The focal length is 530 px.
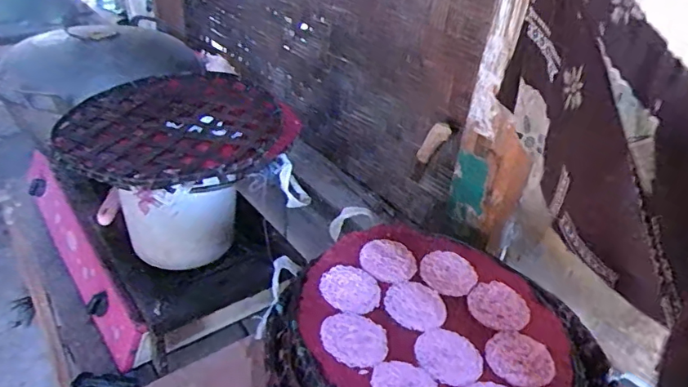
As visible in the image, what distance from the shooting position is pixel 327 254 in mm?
750

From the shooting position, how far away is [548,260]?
35.71 inches

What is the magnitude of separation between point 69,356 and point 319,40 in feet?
2.93

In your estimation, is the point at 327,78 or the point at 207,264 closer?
the point at 207,264

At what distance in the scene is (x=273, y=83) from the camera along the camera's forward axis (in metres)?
1.54

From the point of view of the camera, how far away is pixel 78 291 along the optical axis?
105.8cm

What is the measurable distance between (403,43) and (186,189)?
56.9 centimetres

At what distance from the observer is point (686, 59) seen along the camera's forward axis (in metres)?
0.64

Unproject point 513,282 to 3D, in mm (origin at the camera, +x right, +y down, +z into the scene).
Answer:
(244, 129, 765)

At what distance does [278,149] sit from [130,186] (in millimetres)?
231

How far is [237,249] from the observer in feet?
3.53

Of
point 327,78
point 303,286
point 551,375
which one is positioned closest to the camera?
point 551,375

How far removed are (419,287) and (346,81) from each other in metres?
0.75

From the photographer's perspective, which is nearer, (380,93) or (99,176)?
(99,176)

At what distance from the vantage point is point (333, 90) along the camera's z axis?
138.7 cm

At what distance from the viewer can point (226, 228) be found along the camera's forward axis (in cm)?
103.6

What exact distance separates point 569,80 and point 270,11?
45.90 inches

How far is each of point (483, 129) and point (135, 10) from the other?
2.11m

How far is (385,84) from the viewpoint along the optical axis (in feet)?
3.93

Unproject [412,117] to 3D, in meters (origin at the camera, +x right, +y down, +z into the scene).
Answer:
(0.146, -0.162, 1.139)

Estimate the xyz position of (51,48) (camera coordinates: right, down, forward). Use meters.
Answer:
(-0.618, -0.306, 1.121)

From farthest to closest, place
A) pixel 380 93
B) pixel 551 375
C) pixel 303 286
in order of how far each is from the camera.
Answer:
pixel 380 93 > pixel 303 286 > pixel 551 375

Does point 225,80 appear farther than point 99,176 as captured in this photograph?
Yes
